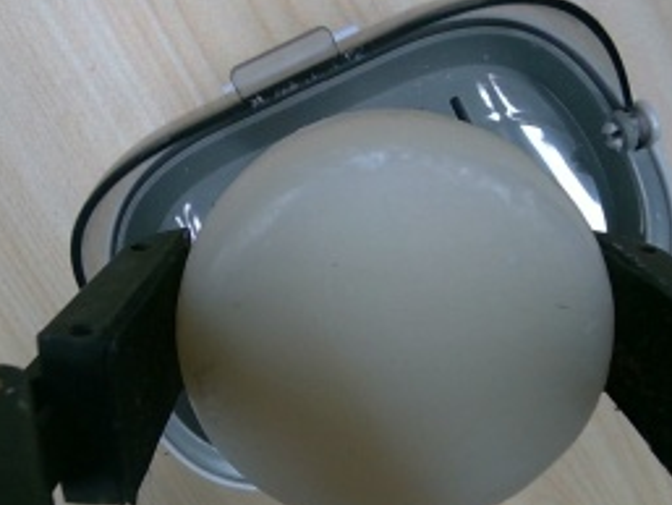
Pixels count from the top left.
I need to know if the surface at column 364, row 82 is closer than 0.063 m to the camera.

No.

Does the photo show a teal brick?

No.

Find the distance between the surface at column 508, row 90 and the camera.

0.150 m.

